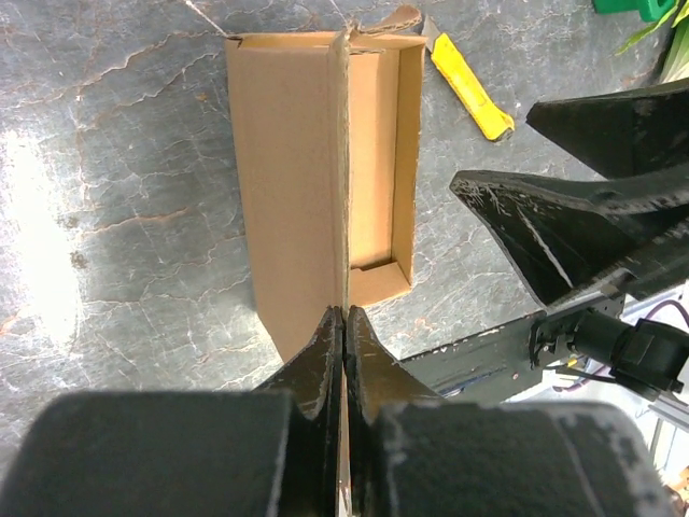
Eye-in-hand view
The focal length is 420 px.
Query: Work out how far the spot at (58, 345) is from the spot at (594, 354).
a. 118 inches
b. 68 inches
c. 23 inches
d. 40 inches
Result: c
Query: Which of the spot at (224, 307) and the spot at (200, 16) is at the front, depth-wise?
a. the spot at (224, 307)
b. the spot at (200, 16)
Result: b
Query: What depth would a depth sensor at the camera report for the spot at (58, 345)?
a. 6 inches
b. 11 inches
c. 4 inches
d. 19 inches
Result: b
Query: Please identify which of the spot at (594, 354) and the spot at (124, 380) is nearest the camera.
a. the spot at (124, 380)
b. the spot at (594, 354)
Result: a
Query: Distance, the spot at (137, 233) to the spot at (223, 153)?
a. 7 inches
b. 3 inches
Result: b
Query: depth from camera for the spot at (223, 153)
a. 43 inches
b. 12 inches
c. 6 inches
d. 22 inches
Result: b
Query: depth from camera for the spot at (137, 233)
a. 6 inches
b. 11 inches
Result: b
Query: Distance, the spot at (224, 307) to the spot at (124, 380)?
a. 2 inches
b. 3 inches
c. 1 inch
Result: b
